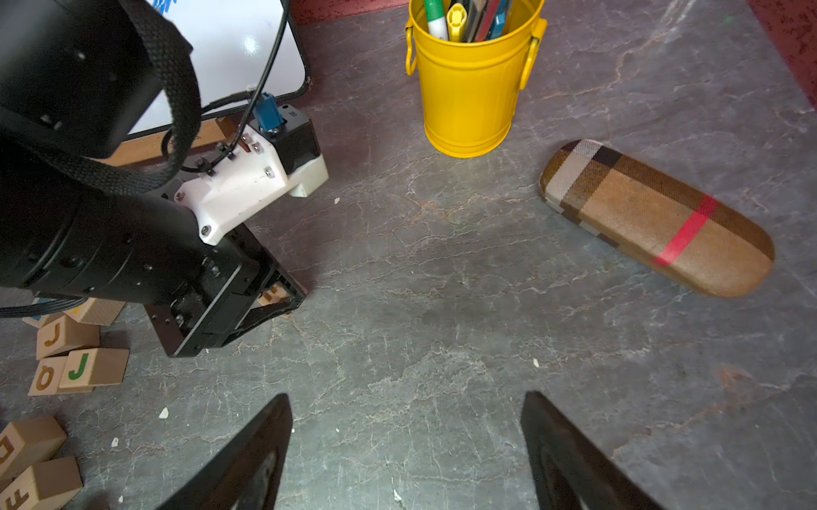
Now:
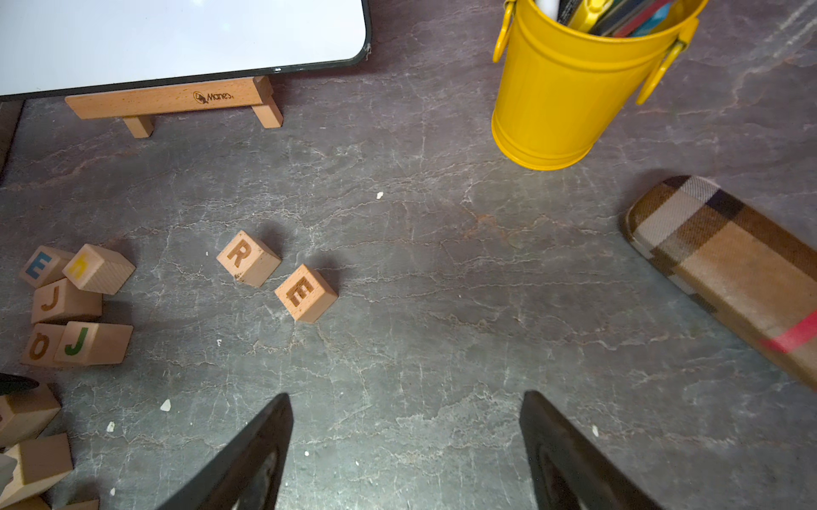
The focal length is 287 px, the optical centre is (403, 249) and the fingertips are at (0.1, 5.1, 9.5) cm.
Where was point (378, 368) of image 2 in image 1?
[348, 345]
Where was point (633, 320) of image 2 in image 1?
[557, 265]
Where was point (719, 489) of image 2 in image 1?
[641, 391]
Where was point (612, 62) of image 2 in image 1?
[485, 60]
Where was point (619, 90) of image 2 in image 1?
[501, 80]
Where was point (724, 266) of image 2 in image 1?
[612, 205]
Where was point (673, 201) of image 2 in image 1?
[568, 161]
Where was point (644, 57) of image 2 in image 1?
[509, 52]
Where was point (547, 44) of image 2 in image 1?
[437, 55]
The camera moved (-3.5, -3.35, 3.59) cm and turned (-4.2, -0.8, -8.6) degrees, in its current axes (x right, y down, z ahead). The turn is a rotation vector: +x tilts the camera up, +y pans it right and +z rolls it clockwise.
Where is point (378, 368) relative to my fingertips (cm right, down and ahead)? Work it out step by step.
Match in image 1: (348, 345)
Lens distortion: small
Corrected for the turn = (348, 345) rotated by (4.2, 0.8, 8.6) degrees = (341, 313)
Parallax in y = 313 - 368 = -55 px
Pixels from centre = 313 - 249 = 64 px
Depth = (focal length * move down - pixels from centre * move ahead) / parallax = (287 * (-3.35) - 64 * 3.59) / (-55) = (-961.45 - 229.76) / (-55) = -1191.21 / (-55) = 21.7 cm
Right of the camera ≈ -1.9 cm
Down from the camera ≈ 8.3 cm
From the fingertips = (right, down, depth) - fingertips = (-1.9, 8.3, 21.7) - (0.1, 5.1, 9.5) = (-2.0, 3.2, 12.2) cm
Would closing now pinch that exact spot? no
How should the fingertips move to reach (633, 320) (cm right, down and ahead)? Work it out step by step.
Match in image 1: (557, 265)
Lens distortion: small
Corrected for the turn = (557, 265) rotated by (4.2, 0.8, 8.6) degrees = (559, 267)
Parallax in x = 559 - 633 = -74 px
Pixels from centre = 559 - 403 = 156 px
Depth = (focal length * move right - pixels from centre * move ahead) / parallax = (287 * (-3.5) - 156 * 3.59) / (-74) = (-1004.5 - 560.04) / (-74) = -1564.54 / (-74) = 21.1 cm
Right of the camera ≈ 17.0 cm
Down from the camera ≈ 4.9 cm
From the fingertips = (right, down, depth) - fingertips = (17.0, 4.9, 21.1) - (0.1, 5.1, 9.5) = (16.9, -0.2, 11.6) cm
Would closing now pinch that exact spot? no
